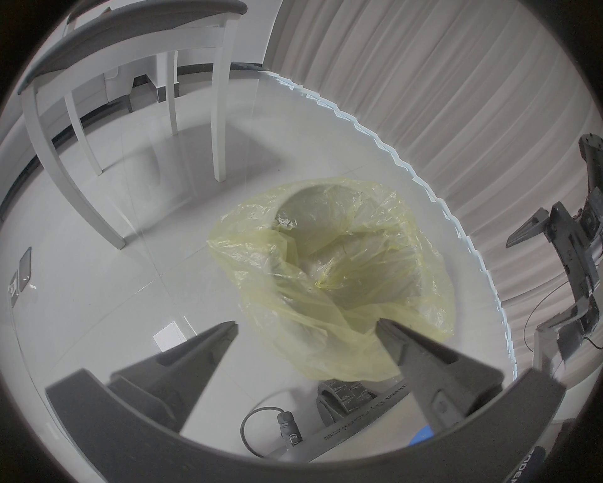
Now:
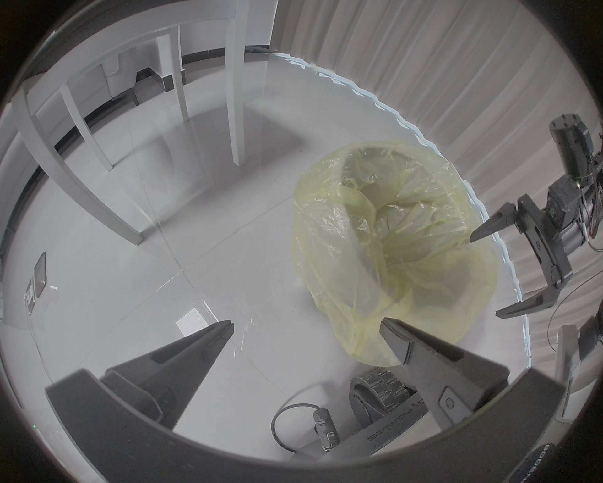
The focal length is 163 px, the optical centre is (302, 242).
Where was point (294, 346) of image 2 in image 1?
[263, 352]
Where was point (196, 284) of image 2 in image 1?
[173, 289]
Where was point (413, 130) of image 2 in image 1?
[389, 152]
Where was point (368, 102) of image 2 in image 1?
[348, 124]
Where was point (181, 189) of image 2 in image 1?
[164, 200]
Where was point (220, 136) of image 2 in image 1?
[205, 152]
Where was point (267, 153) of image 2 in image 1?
[247, 171]
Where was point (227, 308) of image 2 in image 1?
[200, 313]
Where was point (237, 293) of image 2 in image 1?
[210, 300]
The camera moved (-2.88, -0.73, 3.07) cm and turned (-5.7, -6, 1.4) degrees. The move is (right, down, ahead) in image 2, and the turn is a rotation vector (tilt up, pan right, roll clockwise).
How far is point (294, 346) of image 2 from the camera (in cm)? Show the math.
Match in image 1: (263, 352)
Lens distortion: too large to triangulate
Depth by eye ≈ 29.1 cm
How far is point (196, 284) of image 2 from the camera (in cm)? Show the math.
Match in image 1: (173, 289)
Lens distortion: too large to triangulate
Depth by eye ≈ 28.7 cm
